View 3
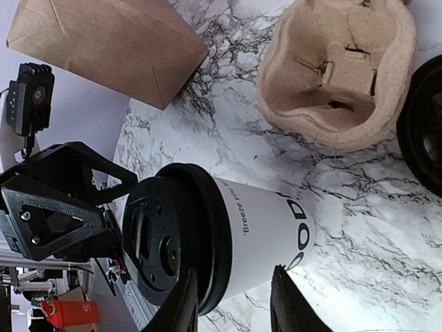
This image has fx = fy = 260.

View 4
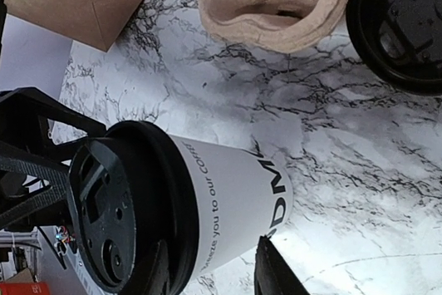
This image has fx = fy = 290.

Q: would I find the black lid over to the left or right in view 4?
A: right
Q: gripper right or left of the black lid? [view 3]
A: left
